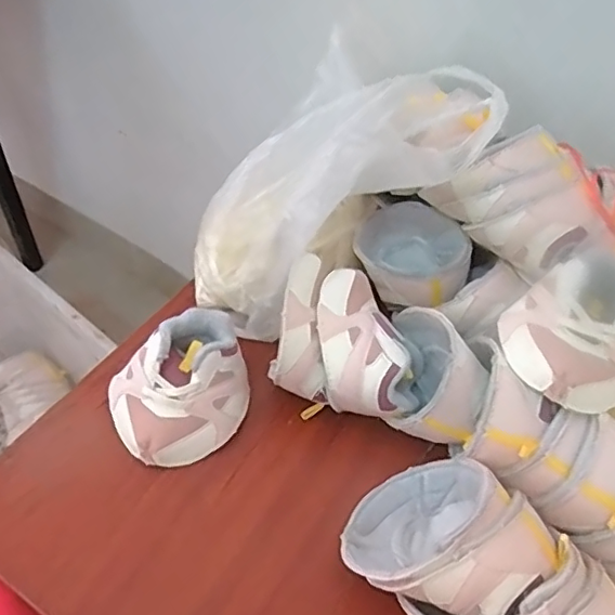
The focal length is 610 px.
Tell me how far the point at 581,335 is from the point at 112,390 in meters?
0.385

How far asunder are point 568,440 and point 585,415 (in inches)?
0.86

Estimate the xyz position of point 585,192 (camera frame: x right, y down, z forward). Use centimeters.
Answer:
(22.9, -9.5, 50.5)

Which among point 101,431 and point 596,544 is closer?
point 596,544

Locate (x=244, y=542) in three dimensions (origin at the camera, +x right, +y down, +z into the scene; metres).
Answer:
(-0.049, 0.182, 0.473)

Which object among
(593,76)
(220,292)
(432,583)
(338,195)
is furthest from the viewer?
(593,76)

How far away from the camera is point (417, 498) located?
0.493 metres

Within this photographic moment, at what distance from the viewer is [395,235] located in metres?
0.647

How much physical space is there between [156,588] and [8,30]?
1.130m

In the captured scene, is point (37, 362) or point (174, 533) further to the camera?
point (37, 362)

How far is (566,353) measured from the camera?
0.437 m

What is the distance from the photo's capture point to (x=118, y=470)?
0.503m

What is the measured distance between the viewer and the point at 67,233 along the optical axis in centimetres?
134.9

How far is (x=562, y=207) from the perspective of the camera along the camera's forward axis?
509mm

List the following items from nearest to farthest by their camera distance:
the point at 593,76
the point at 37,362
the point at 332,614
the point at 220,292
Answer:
the point at 332,614 → the point at 220,292 → the point at 37,362 → the point at 593,76

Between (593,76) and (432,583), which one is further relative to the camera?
(593,76)

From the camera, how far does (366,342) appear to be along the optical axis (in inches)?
19.61

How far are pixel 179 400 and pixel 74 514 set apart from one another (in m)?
0.118

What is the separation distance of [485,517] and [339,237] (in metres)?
0.309

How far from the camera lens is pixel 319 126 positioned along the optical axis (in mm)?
523

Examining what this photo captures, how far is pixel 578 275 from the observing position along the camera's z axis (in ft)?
1.485

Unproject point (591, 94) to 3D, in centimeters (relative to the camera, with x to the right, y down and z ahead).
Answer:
(54.8, -41.0, 117.9)

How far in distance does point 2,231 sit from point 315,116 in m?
1.244
